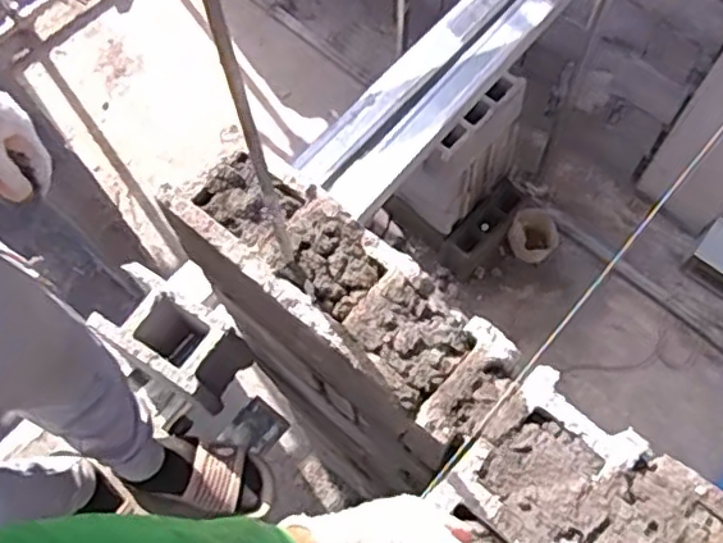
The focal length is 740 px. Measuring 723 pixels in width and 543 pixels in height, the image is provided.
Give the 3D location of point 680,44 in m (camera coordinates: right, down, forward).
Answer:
(0.957, -0.682, 2.190)

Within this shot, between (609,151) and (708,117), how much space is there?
1.503ft

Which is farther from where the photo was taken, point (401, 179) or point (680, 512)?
point (401, 179)

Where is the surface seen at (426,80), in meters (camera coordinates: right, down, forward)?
(0.130, -0.380, 1.461)

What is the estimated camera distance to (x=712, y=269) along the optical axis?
2.604 metres

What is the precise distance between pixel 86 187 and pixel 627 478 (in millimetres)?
1812

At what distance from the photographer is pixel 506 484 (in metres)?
0.654

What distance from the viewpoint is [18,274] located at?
0.739 m

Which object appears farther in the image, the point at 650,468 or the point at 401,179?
the point at 401,179

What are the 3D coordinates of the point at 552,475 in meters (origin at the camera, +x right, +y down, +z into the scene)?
(0.171, 0.182, 0.655)

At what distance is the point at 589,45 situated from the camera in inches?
95.88

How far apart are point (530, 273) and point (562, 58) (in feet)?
2.561

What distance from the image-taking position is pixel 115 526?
0.419m

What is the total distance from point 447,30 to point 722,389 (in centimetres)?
178.3

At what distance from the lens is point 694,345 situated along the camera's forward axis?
2603 millimetres

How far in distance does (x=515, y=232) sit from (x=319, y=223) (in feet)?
6.824

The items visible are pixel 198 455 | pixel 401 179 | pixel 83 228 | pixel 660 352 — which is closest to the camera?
pixel 198 455

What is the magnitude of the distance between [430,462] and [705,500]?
27.8cm

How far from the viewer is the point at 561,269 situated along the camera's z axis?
2.749 metres

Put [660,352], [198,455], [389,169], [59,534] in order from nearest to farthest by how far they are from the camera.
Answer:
[59,534], [198,455], [389,169], [660,352]

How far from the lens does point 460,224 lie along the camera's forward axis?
2555 mm

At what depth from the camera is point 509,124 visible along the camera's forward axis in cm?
241.3

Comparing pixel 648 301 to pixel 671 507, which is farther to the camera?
pixel 648 301
